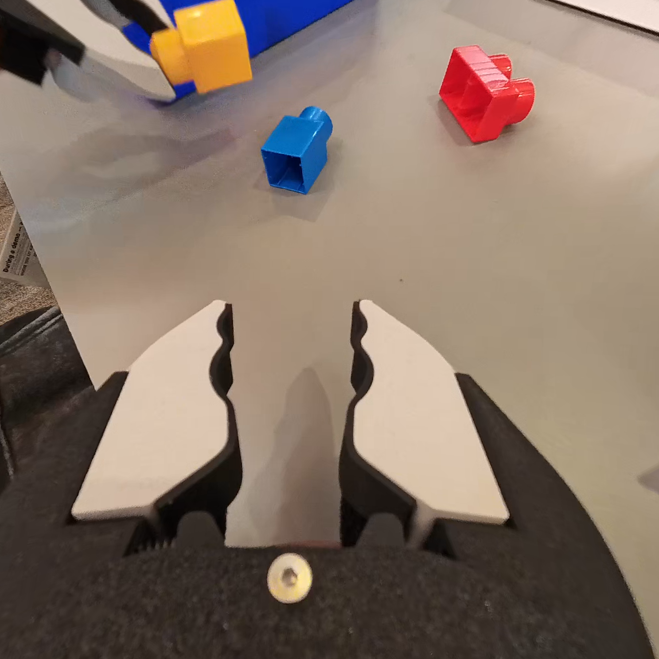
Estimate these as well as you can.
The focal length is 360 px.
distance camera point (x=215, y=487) About 68mm.
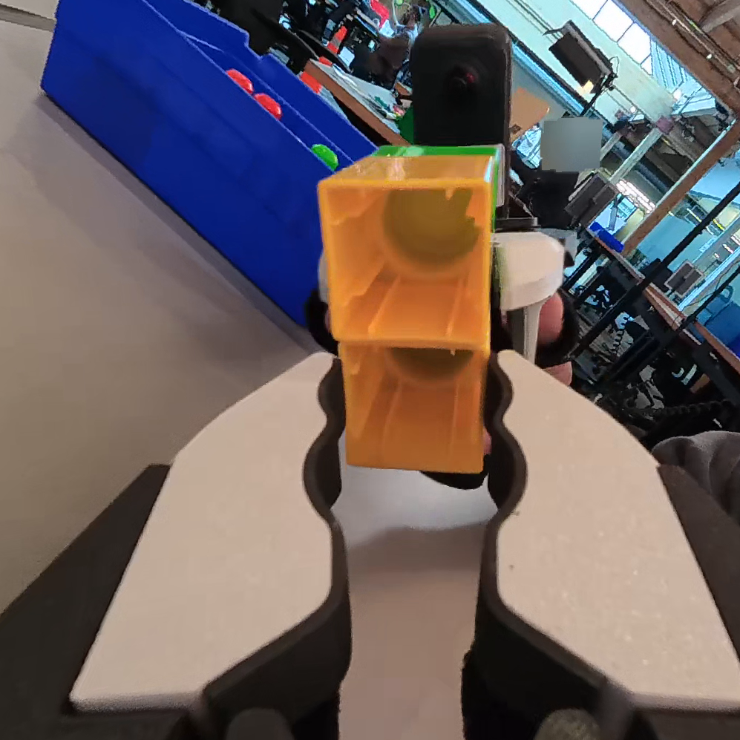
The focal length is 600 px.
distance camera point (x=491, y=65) About 262mm.
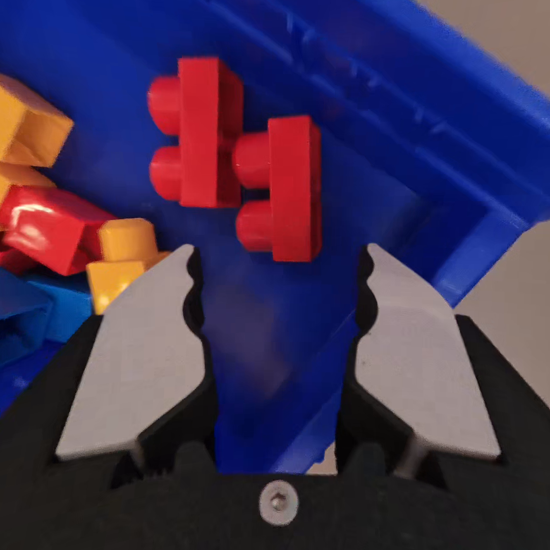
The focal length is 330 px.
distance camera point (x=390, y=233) About 176mm.
